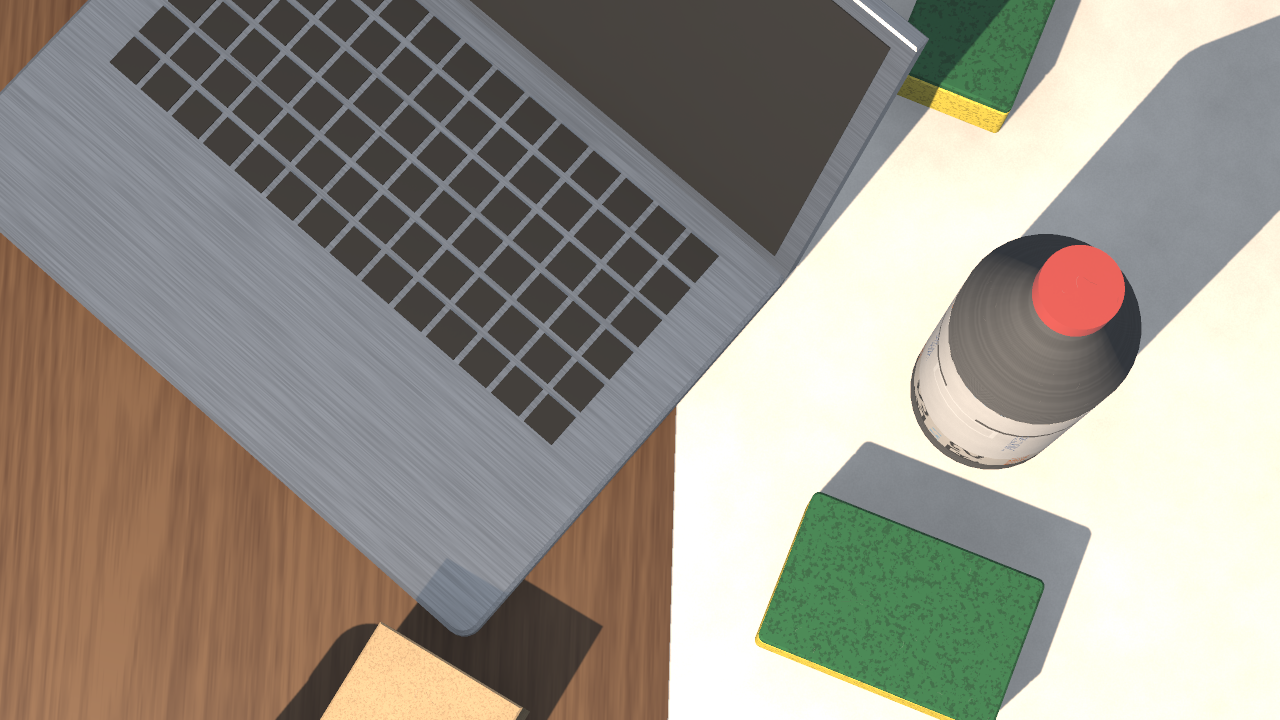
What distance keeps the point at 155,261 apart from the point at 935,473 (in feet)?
1.16

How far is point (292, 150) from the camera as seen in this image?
1.00 meters

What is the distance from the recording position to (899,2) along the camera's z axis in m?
1.03

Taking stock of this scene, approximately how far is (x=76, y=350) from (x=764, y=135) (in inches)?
12.65

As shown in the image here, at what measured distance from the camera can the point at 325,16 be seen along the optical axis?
101.4 cm

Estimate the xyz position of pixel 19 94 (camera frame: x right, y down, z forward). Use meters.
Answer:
(-0.276, -0.118, 1.009)

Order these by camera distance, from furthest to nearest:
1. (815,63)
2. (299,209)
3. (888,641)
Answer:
1. (299,209)
2. (888,641)
3. (815,63)

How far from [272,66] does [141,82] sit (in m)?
0.06

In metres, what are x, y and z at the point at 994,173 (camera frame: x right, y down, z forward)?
(0.159, -0.083, 1.014)

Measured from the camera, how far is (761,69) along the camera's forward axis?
890mm

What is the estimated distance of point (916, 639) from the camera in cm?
93.7

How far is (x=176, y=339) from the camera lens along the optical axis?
3.243 feet

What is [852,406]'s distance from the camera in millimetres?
995

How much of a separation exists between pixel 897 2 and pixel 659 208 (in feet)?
0.48

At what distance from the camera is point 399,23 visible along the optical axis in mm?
1013

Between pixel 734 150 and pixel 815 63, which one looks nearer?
pixel 815 63
